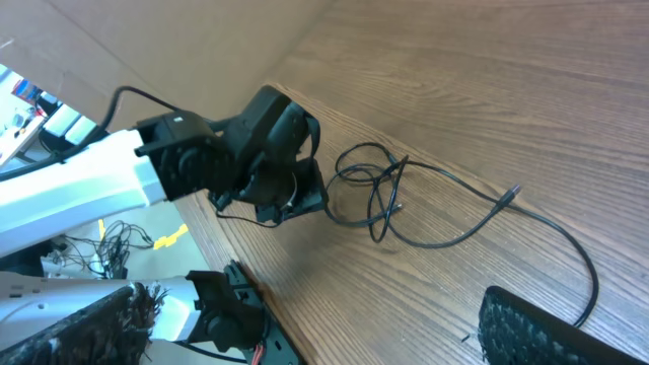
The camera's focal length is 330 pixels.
Operator: Need depth of pixel (x=272, y=256) from the camera. Use millimetres. No need to be exact. Use a full sentence.
Robot: Seen from the camera, pixel (x=272, y=256) lies at a depth of 609 mm.
Operator: What's the distance from my viewpoint to pixel (x=31, y=30)? Use millimetres. No need to be exact. Use a full sentence.
Robot: The distance from the camera to pixel (x=31, y=30) is 632 mm.
Operator: Compute the depth of pixel (x=626, y=327) in camera coordinates. Use millimetres. No need to be exact. Use a full sentence.
Robot: Seen from the camera, pixel (x=626, y=327) lies at a depth of 326 mm.
